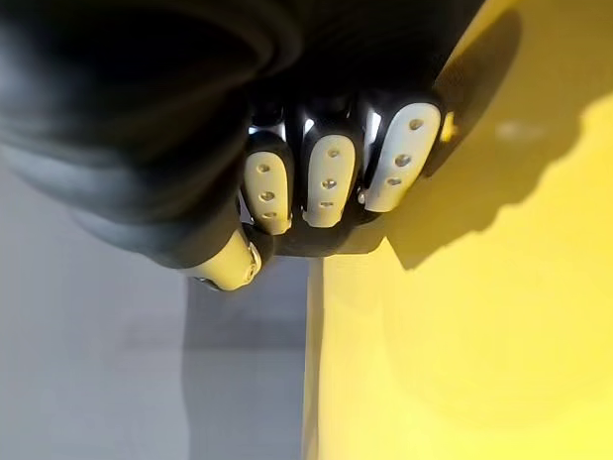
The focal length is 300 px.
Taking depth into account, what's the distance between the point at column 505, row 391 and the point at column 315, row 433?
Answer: 27.9 cm
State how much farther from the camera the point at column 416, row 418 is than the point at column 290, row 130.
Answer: 7.1 cm
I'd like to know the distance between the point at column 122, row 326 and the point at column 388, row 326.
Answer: 72.4 cm
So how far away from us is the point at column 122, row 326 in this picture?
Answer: 69.5 cm
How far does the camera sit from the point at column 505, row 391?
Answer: 11.0 cm
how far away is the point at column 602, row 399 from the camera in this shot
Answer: 7.9 cm
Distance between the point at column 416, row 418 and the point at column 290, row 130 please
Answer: 16.2 cm
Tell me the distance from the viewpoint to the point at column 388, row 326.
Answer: 19.1 cm
